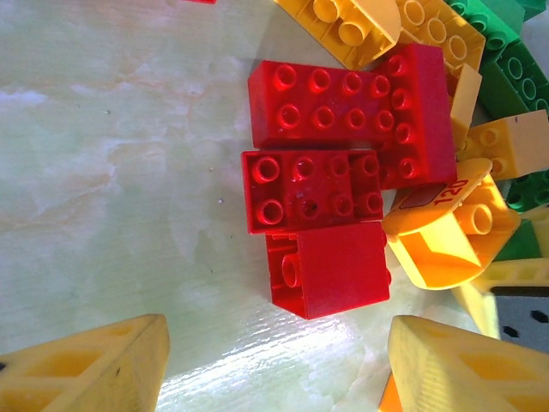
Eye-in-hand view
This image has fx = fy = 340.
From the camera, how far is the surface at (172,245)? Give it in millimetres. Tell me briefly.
The estimated depth of the surface at (172,245) from the camera is 133 mm.
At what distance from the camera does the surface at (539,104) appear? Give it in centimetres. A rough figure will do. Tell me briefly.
From the viewpoint of this photo, the surface at (539,104) is 21 cm away.
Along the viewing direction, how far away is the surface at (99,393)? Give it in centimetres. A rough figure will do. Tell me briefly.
The camera is separated from the surface at (99,393) by 6 cm.
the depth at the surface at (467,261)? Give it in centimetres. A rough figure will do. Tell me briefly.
The z-distance from the camera to the surface at (467,261) is 14 cm.
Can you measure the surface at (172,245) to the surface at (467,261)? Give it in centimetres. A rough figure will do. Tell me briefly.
A string stretched from the surface at (172,245) to the surface at (467,261) would measure 12 cm.
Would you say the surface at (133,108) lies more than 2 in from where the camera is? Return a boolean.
true
